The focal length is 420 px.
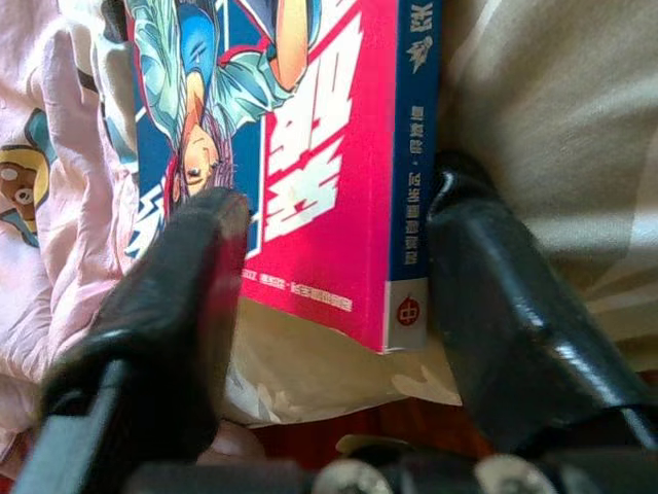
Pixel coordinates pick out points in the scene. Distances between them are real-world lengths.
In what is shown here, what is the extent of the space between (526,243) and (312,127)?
6.2cm

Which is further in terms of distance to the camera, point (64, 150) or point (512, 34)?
point (64, 150)

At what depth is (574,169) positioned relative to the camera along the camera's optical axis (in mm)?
75

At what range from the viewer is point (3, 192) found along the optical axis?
30.7cm

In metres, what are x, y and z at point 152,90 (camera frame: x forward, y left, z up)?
(0.183, 0.077, 0.068)

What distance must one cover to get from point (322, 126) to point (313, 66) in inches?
0.62

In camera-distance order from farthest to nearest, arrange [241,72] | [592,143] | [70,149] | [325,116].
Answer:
[70,149] → [241,72] → [325,116] → [592,143]

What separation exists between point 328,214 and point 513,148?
0.044 metres

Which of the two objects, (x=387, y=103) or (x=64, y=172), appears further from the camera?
(x=64, y=172)

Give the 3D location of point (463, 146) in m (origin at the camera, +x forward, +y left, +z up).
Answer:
(0.088, -0.030, 0.021)

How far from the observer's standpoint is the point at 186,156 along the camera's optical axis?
16.8cm

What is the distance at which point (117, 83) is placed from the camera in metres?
0.194

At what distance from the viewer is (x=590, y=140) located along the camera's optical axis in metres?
0.072

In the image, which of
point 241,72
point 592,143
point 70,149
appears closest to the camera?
point 592,143

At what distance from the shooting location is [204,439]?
68mm

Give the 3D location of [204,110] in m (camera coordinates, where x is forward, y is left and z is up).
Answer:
(0.155, 0.046, 0.050)

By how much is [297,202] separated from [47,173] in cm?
24.4

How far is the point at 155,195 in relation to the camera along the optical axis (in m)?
0.190

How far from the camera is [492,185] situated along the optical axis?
0.083m

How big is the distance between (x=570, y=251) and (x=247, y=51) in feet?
0.351

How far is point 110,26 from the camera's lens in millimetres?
187

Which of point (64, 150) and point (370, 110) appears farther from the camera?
point (64, 150)

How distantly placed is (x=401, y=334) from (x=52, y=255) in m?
0.288
